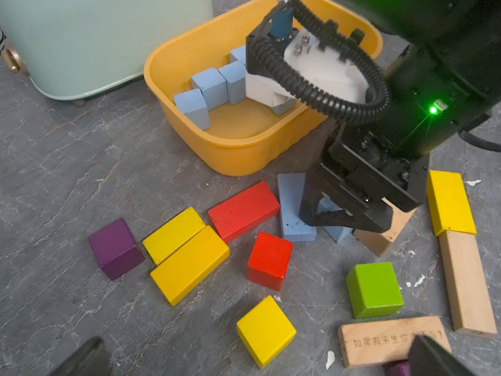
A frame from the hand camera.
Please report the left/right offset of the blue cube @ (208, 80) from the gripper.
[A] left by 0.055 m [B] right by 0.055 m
[A]
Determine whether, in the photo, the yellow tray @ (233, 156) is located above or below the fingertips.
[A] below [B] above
[B]
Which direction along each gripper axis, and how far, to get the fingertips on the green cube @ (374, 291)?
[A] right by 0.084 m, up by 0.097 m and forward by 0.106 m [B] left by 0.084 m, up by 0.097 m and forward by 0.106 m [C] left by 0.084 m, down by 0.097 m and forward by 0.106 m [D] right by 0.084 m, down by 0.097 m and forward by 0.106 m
[D]
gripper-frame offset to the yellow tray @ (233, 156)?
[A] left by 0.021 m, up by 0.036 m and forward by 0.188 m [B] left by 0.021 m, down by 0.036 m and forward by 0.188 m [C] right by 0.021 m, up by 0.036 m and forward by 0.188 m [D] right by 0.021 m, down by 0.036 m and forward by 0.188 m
[B]
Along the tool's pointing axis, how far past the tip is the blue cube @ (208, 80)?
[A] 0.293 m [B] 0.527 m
[A]
